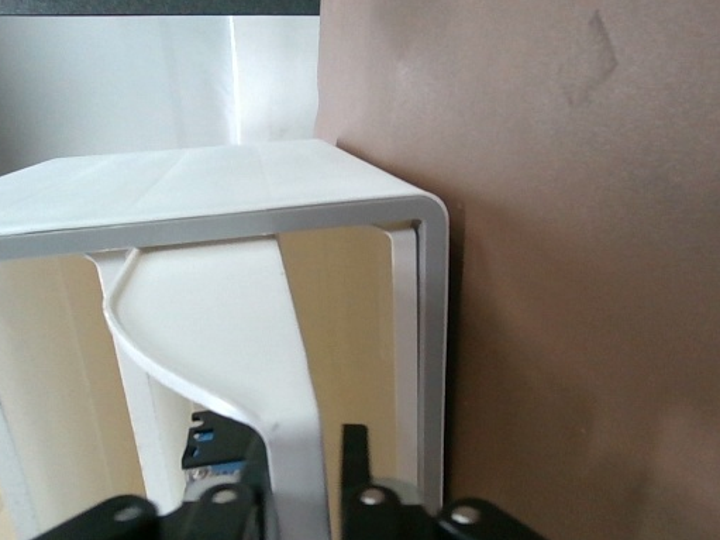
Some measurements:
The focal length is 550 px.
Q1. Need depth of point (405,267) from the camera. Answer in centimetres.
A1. ~27 cm

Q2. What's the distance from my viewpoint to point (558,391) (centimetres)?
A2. ~19 cm

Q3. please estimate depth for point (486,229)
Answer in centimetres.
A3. ~24 cm

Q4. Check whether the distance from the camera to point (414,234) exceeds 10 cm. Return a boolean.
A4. True

